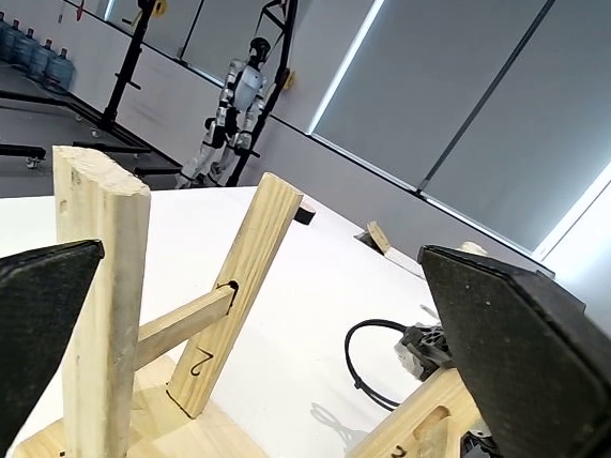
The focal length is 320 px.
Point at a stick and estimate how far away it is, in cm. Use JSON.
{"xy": [276, 200], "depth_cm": 23.3}
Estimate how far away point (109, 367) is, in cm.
12.1
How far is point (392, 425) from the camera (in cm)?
23.7
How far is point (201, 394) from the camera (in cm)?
26.1
